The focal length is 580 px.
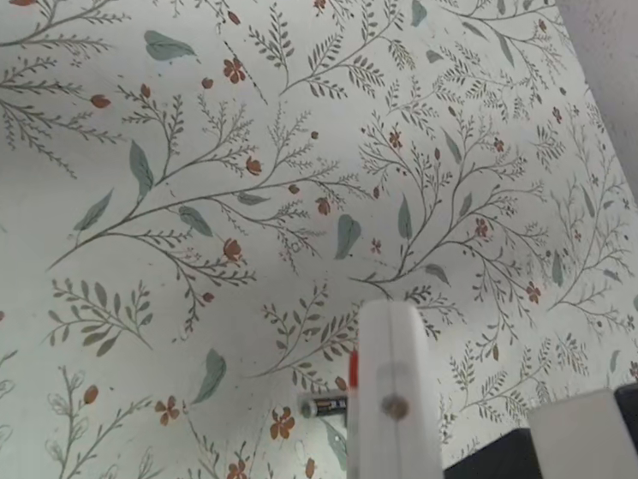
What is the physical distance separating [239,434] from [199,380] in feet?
0.117

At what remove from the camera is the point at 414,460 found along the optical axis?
0.109 meters

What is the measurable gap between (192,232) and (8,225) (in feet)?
0.301

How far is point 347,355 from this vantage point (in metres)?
0.366

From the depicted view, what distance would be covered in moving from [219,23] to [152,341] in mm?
193

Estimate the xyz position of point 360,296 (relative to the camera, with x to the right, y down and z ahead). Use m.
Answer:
(0.025, 0.034, 0.383)

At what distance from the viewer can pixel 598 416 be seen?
13.3 centimetres

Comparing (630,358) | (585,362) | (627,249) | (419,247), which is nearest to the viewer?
(419,247)

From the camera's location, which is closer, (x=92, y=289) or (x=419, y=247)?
(x=92, y=289)

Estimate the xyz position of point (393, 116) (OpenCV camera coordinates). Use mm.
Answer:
(56, -92, 446)

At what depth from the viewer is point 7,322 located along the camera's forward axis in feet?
0.828

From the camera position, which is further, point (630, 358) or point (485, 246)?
point (630, 358)

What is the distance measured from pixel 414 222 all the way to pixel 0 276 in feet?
0.914

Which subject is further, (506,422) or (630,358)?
(630,358)

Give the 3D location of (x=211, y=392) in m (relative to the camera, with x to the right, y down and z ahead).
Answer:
(-0.057, 0.073, 0.305)

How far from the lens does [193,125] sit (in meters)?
0.332

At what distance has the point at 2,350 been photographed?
249 millimetres

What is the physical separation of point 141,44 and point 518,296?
35.1cm

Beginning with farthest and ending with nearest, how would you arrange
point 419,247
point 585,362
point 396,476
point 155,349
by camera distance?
point 585,362
point 419,247
point 155,349
point 396,476

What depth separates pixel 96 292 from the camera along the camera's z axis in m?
0.279

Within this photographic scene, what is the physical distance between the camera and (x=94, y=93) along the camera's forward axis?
29.9cm

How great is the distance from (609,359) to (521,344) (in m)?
0.138

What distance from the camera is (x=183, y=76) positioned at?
0.335m
